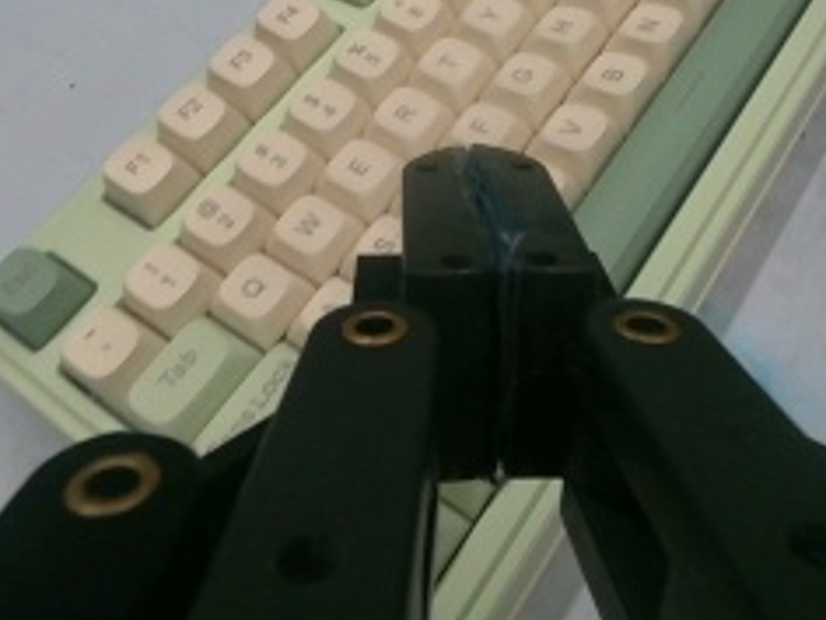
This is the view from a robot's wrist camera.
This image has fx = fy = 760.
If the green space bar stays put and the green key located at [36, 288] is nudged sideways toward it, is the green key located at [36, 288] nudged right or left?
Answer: right
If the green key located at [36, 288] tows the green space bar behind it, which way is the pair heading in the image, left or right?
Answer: left
